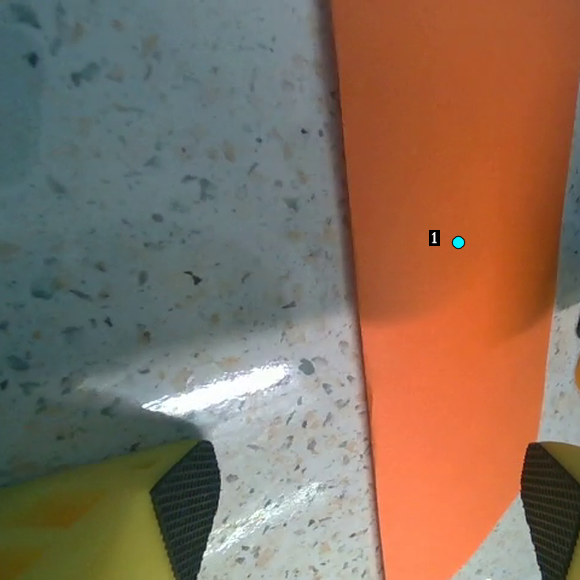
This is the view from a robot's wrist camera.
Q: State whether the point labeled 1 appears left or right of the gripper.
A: Right.
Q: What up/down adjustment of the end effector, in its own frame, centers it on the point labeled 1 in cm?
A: 2.6 centimeters up.
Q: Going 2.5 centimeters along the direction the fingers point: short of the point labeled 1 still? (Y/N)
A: Y.
